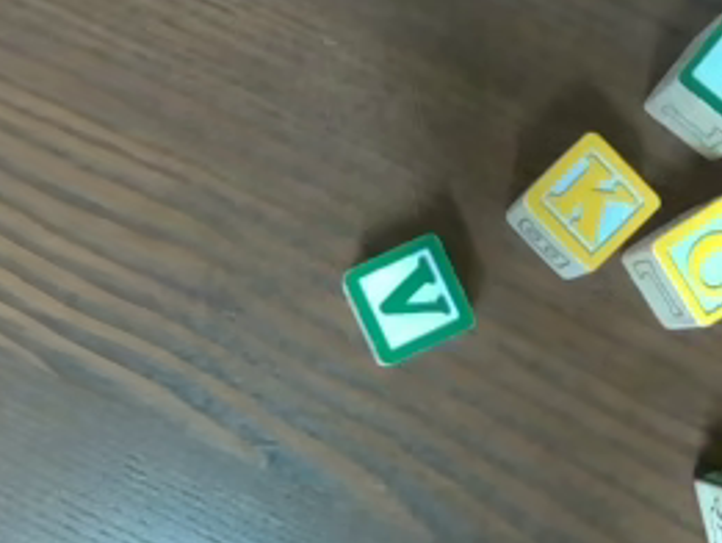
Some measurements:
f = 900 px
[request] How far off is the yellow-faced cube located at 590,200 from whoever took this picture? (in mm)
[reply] 261 mm
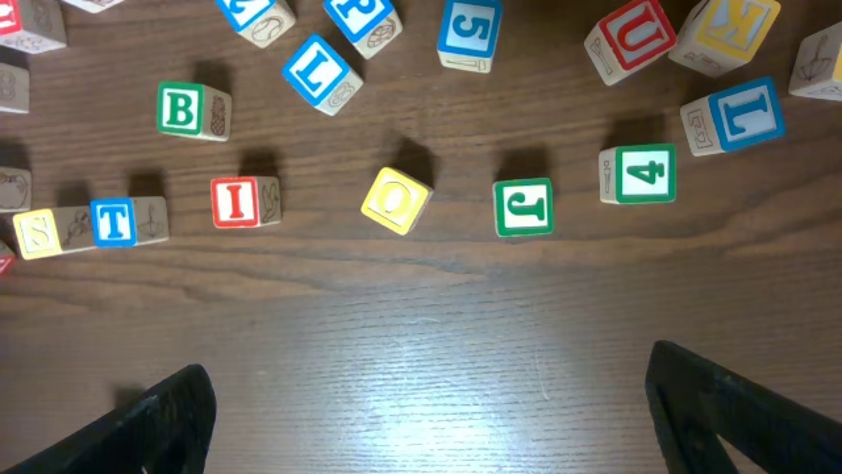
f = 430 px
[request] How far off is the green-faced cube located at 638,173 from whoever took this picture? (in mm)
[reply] 221 mm
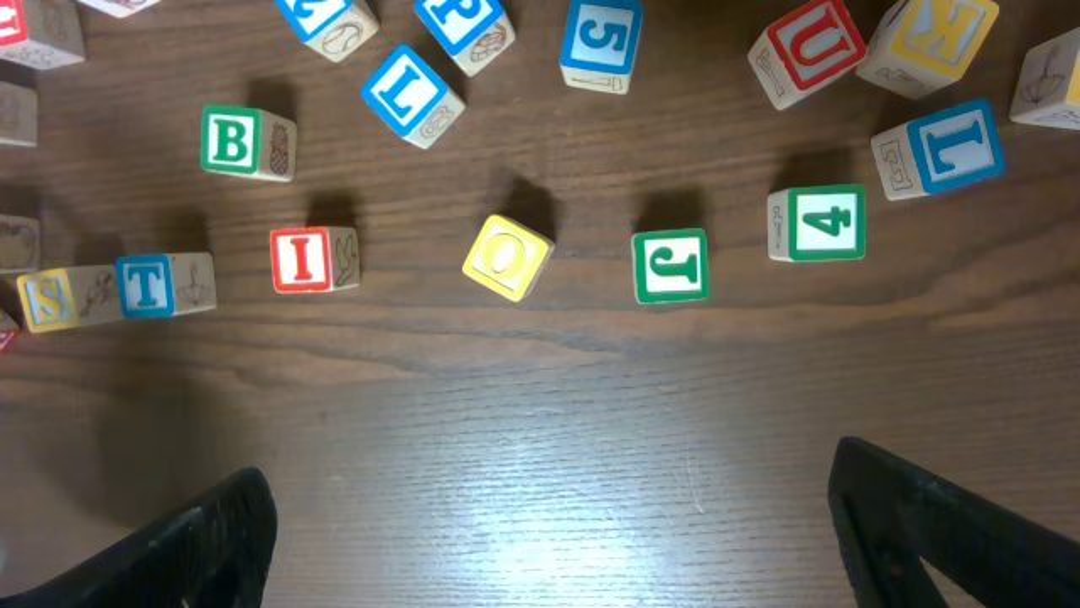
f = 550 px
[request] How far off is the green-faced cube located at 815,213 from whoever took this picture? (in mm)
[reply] 222 mm
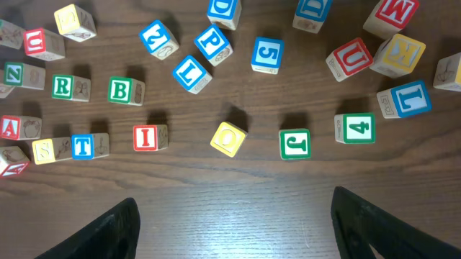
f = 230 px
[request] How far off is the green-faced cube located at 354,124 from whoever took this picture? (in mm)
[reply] 233 mm
